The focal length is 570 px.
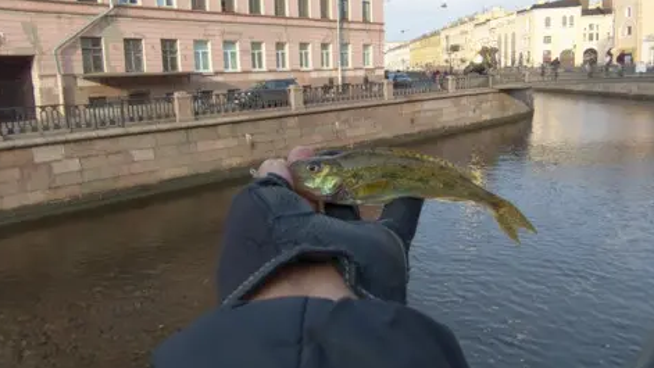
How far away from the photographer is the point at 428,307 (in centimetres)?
932

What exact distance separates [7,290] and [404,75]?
39.5 metres

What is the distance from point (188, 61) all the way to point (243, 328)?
31.0m

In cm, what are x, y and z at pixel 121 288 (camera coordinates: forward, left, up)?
(1135, 402, -203)

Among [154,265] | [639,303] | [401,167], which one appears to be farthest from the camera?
[154,265]

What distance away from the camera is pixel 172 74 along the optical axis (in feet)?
94.7

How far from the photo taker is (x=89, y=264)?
12.8 m

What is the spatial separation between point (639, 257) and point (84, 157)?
15.1m

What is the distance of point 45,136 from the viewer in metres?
16.8

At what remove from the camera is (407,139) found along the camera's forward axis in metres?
28.8

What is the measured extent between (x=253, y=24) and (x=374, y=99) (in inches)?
406

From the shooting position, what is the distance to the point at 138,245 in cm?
1398

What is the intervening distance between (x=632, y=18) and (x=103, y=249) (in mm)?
70483

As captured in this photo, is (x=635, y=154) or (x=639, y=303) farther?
(x=635, y=154)

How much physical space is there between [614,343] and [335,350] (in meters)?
8.37

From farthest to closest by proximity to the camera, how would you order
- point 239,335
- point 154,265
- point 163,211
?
point 163,211
point 154,265
point 239,335

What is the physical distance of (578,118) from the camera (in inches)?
1433

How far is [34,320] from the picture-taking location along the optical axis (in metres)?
10.1

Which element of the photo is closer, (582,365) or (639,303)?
(582,365)

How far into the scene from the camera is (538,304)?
9.19 m

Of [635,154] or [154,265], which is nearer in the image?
[154,265]

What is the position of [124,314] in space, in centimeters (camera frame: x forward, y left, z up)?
(1011, 353, -227)

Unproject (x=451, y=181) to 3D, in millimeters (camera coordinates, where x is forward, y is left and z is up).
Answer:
(2582, -573, 14)
